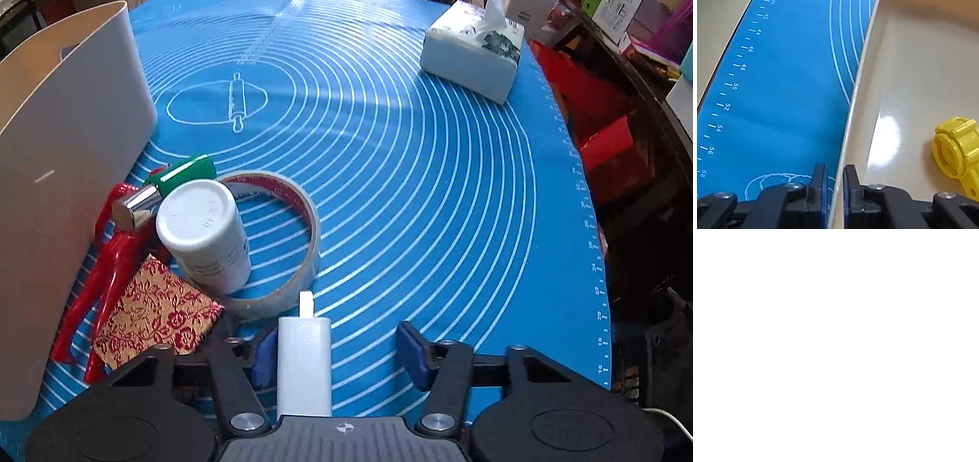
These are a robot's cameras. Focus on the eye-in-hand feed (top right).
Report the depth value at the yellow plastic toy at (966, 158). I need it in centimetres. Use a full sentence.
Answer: The yellow plastic toy at (966, 158) is at a depth of 21.0cm.
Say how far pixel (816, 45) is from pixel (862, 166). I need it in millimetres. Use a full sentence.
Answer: The distance of pixel (816, 45) from pixel (862, 166) is about 119mm.
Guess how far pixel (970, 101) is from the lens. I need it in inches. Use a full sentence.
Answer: Pixel (970, 101) appears at a camera distance of 10.9in.
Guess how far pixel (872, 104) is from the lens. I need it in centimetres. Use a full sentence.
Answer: The camera is separated from pixel (872, 104) by 26.4cm.
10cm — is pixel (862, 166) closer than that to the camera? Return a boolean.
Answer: false
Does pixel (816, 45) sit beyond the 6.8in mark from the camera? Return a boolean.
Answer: true
